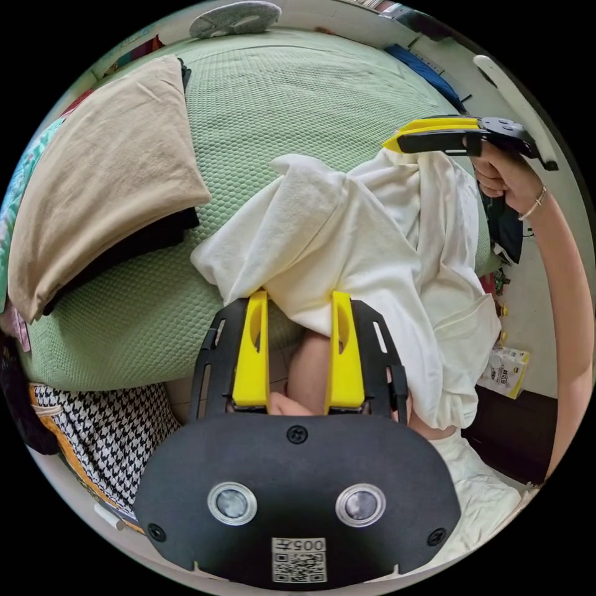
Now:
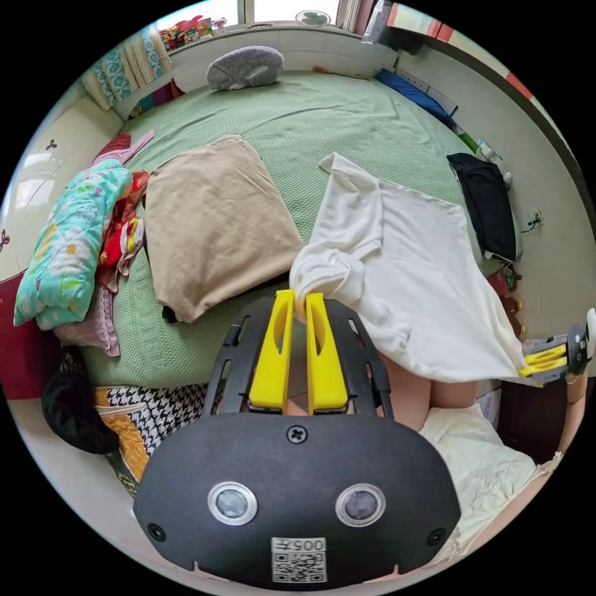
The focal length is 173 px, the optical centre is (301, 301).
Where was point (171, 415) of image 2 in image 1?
[88, 420]
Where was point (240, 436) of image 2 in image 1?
on the gripper
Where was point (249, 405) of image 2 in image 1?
on the gripper
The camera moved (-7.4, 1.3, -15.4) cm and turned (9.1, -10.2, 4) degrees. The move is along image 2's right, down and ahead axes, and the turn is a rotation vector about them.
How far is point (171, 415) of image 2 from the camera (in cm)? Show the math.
In image 1: (88, 420)
Lens distortion: too large to triangulate
Depth ≈ 29.7 cm
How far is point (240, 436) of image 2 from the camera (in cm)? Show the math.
In image 1: it moves with the camera, so can't triangulate
Depth ≈ 4.5 cm
